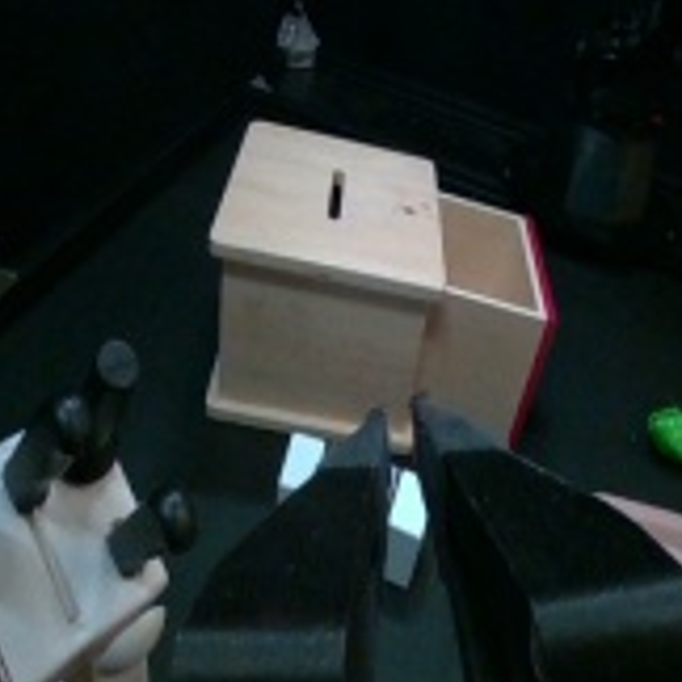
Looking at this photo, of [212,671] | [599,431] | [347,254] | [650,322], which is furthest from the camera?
[650,322]

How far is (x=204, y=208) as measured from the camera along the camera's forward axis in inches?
24.64

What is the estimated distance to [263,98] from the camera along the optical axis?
0.80 meters

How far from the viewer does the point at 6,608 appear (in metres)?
0.22

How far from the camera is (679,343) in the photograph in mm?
596

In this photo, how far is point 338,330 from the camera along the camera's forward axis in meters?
0.42

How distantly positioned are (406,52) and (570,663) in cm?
91.9

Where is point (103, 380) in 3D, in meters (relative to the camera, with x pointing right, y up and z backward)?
(-0.072, -0.009, -0.206)

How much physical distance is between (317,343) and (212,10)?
1.349 feet

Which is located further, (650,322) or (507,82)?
(507,82)

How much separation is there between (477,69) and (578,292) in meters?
0.37

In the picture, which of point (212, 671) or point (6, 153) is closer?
point (212, 671)

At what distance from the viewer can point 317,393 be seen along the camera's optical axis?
442mm

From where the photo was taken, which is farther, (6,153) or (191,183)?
(191,183)

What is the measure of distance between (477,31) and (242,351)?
0.61 meters

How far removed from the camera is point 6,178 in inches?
18.87

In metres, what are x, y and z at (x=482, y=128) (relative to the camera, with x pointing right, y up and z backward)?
(0.190, 0.215, -0.875)

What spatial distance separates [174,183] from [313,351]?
29.0 centimetres

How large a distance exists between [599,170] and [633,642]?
64.3 centimetres

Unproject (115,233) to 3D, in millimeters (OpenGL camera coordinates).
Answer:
(-191, 69, -579)

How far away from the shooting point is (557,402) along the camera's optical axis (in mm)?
516

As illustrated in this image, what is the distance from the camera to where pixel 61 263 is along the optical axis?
20.73 inches

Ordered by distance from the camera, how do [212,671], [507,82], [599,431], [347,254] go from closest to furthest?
[212,671] → [347,254] → [599,431] → [507,82]
